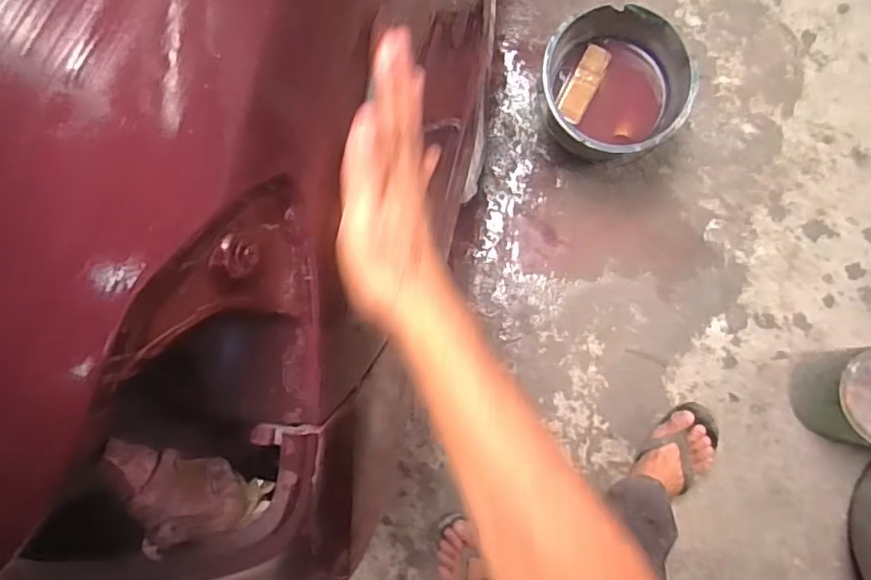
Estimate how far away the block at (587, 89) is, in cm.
117.0
